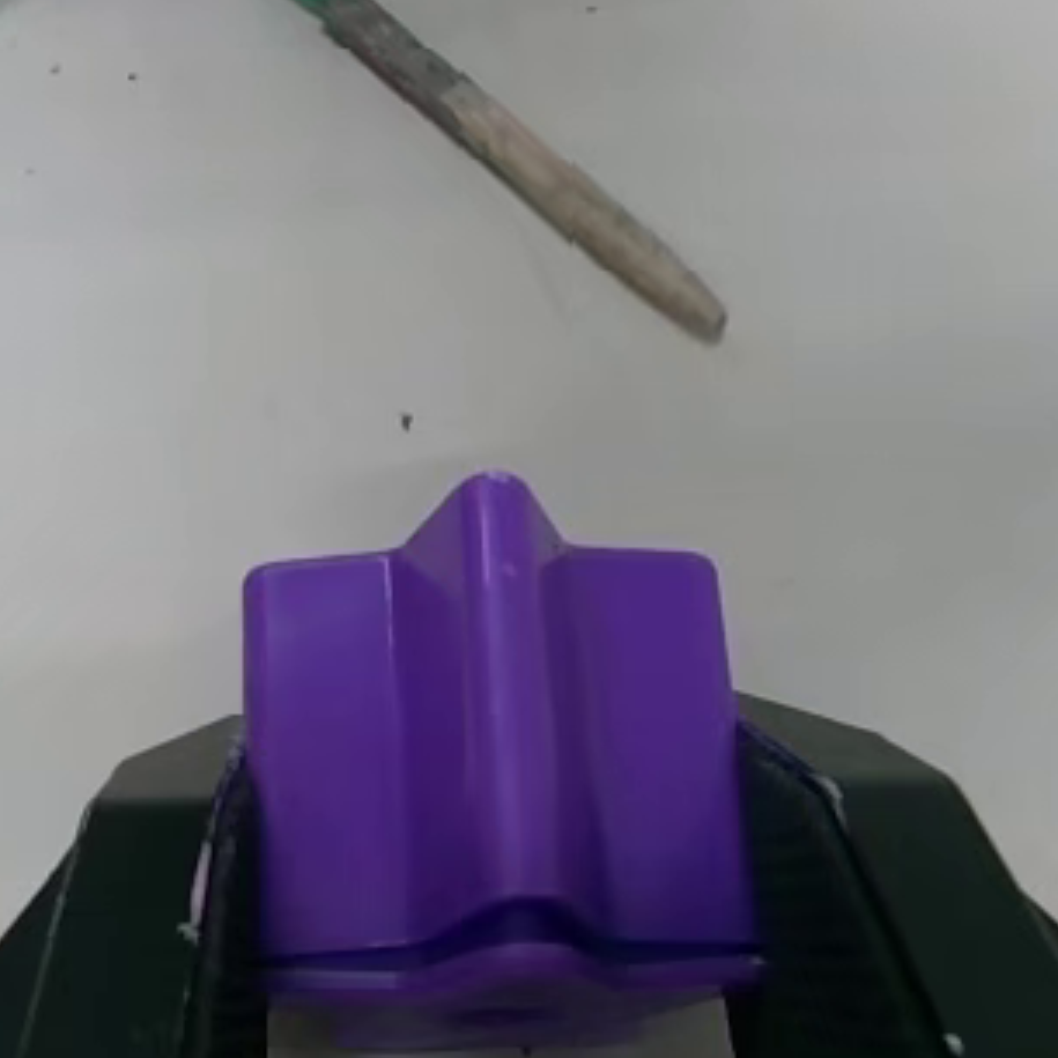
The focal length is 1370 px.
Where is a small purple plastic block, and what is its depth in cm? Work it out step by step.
Location: (483, 709)
Endpoints: (253, 777), (734, 745)
Size in pixels = √((734 - 253)² + (777 - 745)²) = 482 px
Physical size ≈ 3.0 cm
Depth = focal length × physical size / size in pixels = 1370 × 3.0 / 482 = 8.5 cm
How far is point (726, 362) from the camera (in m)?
0.127
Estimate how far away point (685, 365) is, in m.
0.127
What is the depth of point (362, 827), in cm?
8.2
